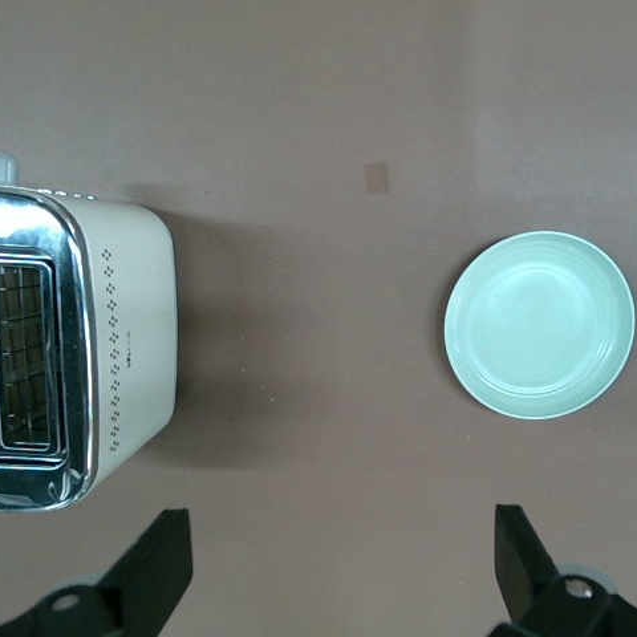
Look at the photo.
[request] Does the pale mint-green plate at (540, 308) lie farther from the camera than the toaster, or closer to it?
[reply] farther
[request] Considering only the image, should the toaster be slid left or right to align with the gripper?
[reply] right
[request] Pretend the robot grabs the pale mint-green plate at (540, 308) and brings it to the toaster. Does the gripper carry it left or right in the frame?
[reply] left
